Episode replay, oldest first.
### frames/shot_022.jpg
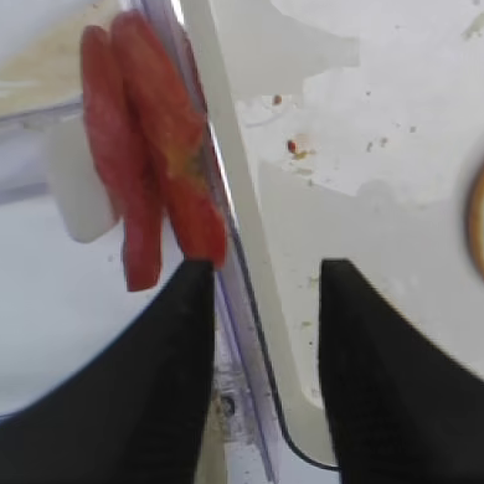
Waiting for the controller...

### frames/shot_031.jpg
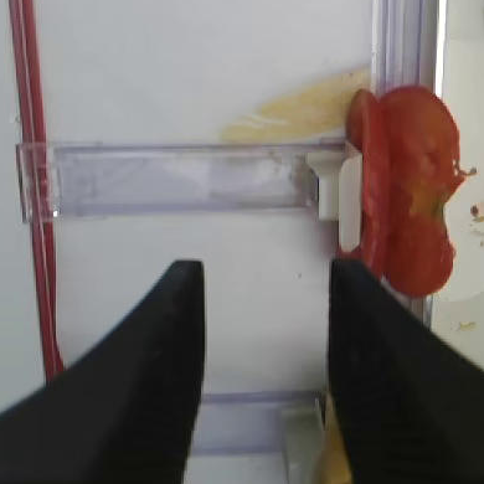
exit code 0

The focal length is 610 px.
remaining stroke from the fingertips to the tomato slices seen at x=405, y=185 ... 0.129 metres.
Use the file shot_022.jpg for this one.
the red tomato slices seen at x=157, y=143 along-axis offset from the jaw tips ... 0.085 metres.
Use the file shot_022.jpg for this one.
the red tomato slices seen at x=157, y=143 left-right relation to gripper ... Left.
